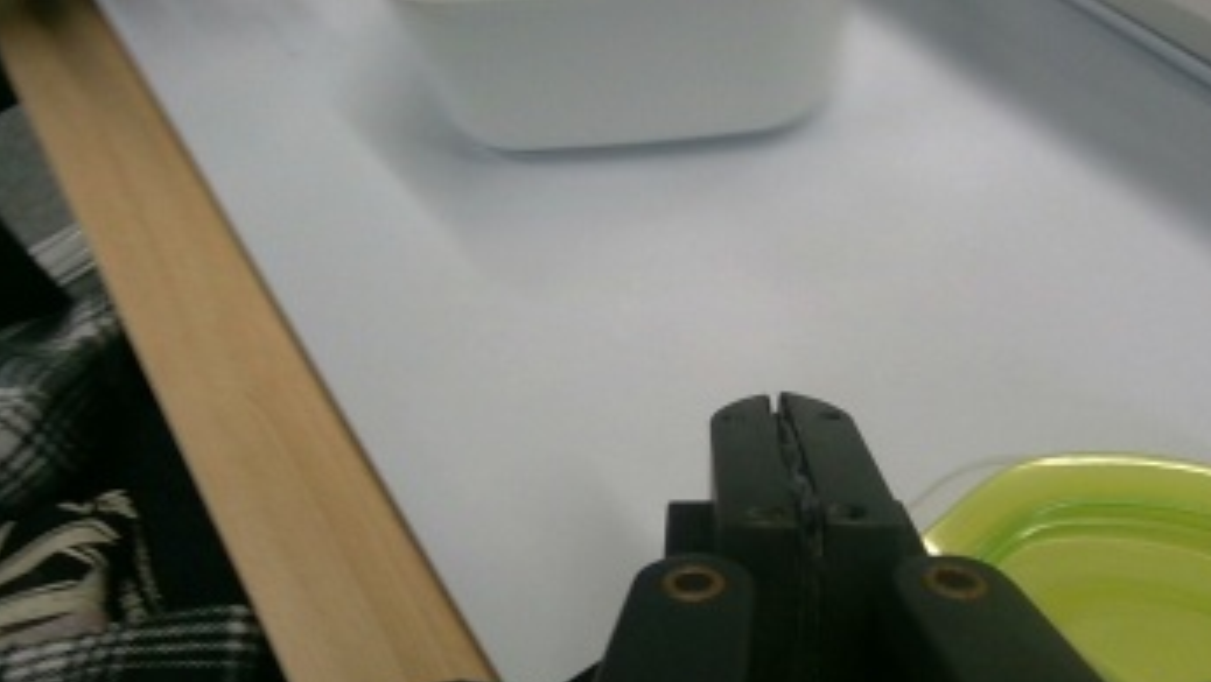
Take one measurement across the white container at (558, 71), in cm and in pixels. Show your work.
True size ≈ 10.7 cm
Edge pixels: (428, 73), (831, 73)
Apparent size = 831 - 428 = 403 px
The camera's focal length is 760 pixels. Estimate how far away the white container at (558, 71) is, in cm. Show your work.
Distance from the camera = focal length · true size / apparent size = 760 · 10.7 / 403 = 20.2 cm
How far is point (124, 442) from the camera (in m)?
0.26
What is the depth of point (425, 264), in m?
0.21
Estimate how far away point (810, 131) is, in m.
0.22
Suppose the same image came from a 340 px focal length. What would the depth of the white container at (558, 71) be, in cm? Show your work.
Distance from the camera = focal length · true size / apparent size = 340 · 10.7 / 403 = 9.0 cm
